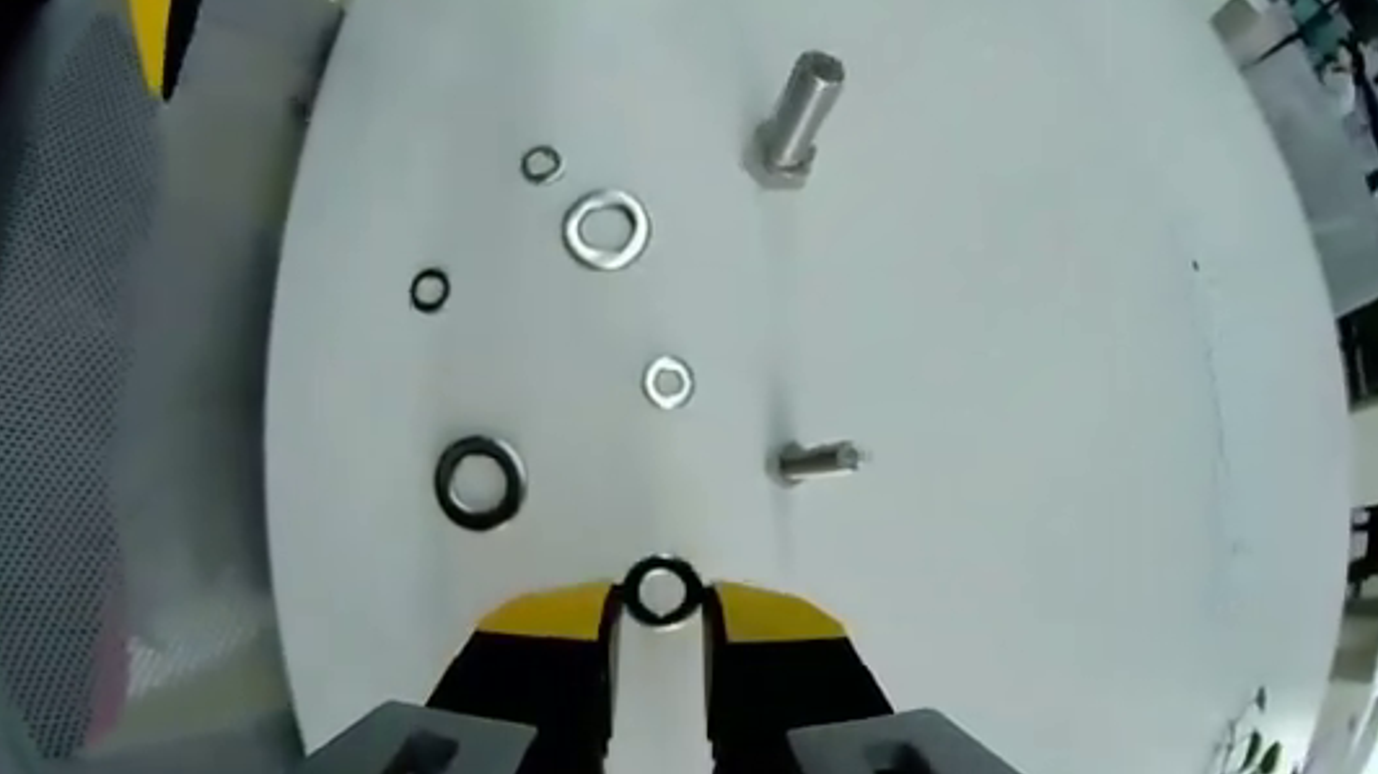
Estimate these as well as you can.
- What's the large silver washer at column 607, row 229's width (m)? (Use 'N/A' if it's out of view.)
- 0.037 m
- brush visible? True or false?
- False
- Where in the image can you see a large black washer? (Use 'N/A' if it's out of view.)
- column 483, row 482
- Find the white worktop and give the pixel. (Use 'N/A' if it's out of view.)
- column 1032, row 229
